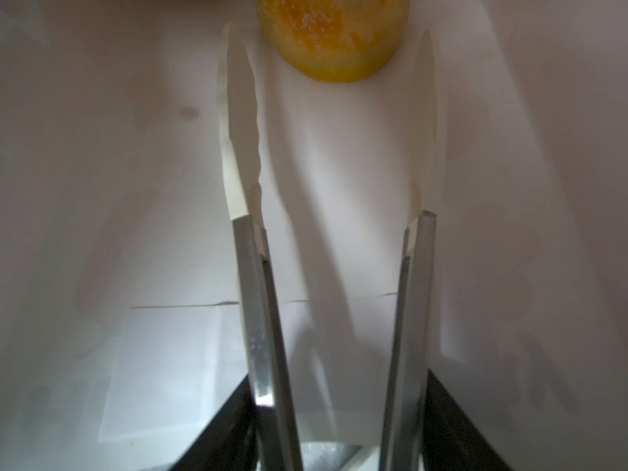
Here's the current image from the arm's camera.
Input: camera to the spot at <276, 29> distance pls
Use centimeters.
Output: Somewhere near 13.5 cm.
Input: Find the distance between the spot at <287, 446> and the spot at <340, 235>. Use centimeters.
Output: Looks like 9.4 cm.
Input: What's the camera depth reading for the spot at <287, 446> in centimeters?
Output: Its depth is about 6.9 cm.
Input: Quick one: depth of the spot at <340, 235> in centimeters?
Output: It's about 14.6 cm away.
Input: What's the camera's distance to the spot at <49, 36> in centimeters?
Output: Maybe 17.0 cm.
